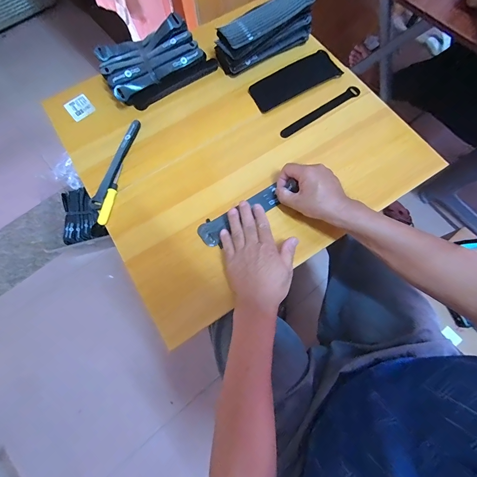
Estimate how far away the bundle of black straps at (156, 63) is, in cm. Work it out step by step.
Edge pixels: (105, 79), (190, 32)
Real size: about 20.4 cm
Size in the image = sqrt((190 - 105)^2 + (79 - 32)^2) = 97 px
Focal length: about 260 px
Distance from the camera = focal length * real size / size in the image = 260 * 20.4 / 97 = 54.7 cm
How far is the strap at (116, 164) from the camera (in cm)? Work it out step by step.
Edge pixels: (138, 120), (94, 206)
Real size: about 18.6 cm
Size in the image = sqrt((138 - 94)^2 + (206 - 120)^2) = 97 px
Distance from the camera = focal length * real size / size in the image = 260 * 18.6 / 97 = 49.9 cm
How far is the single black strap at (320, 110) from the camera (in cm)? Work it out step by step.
Edge pixels: (280, 135), (358, 89)
Real size: about 18.8 cm
Size in the image = sqrt((358 - 280)^2 + (135 - 89)^2) = 91 px
Distance from the camera = focal length * real size / size in the image = 260 * 18.8 / 91 = 53.7 cm
